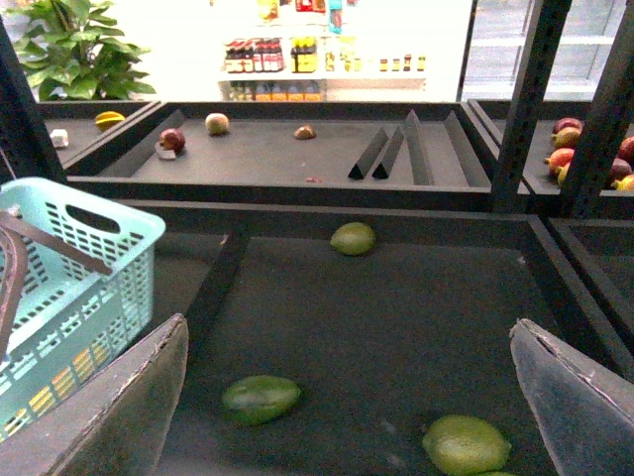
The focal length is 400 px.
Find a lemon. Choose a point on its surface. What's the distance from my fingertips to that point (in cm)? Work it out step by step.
Where the fingertips would meet: pixel (348, 331), depth ≈ 10.0 cm
Lemon: pixel (353, 238), depth ≈ 80.6 cm
Ahead = object depth - fingertip depth = 80.6 - 10.0 = 70.6 cm
Right of the fingertips ≈ 6.5 cm
Down from the fingertips ≈ -3.2 cm
Straight-line distance = √(ahead² + right² + down²) = √(70.6² + 6.5² + (-3.2)²) = 71.0 cm
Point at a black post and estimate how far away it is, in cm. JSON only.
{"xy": [527, 104], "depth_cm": 71.2}
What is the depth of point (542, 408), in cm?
8.7
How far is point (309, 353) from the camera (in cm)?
61.3
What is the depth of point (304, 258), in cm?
82.2
